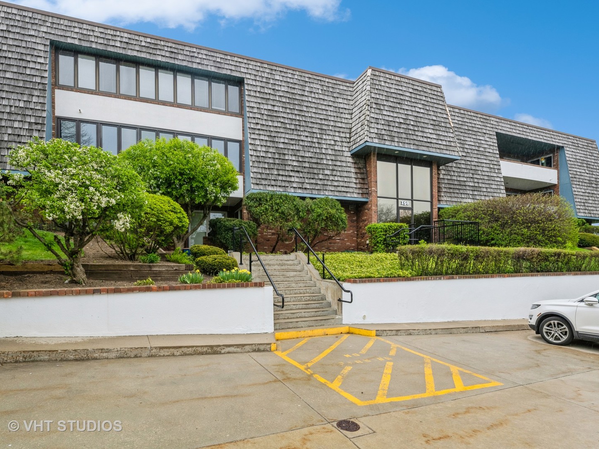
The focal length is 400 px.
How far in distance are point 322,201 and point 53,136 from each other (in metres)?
10.1

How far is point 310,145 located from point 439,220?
665 cm

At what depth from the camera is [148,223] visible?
1093cm

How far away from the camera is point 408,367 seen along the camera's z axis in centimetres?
631

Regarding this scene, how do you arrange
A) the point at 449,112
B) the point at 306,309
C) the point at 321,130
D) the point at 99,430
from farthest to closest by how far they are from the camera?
the point at 449,112, the point at 321,130, the point at 306,309, the point at 99,430

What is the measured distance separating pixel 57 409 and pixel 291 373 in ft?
9.76

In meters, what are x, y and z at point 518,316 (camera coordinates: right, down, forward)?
(6.39, 2.68, 11.42)

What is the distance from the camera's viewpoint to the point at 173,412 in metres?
4.37

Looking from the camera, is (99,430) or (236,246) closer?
(99,430)

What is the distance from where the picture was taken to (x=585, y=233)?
70.0 feet

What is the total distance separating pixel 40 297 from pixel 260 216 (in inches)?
329

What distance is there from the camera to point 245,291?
8.41m

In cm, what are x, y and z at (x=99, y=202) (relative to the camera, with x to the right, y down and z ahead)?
(-406, -44, 816)

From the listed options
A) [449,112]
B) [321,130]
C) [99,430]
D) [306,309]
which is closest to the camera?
[99,430]

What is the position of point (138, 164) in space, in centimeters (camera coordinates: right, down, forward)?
(-528, -197, 1317)

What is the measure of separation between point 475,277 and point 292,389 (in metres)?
7.80

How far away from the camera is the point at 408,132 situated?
696 inches

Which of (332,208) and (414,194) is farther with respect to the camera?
(414,194)

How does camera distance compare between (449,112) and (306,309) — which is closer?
(306,309)

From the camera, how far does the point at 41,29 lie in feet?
47.9

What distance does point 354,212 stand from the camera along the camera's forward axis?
18208 millimetres

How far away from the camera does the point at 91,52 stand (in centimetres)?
1536

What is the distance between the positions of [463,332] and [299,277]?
179 inches
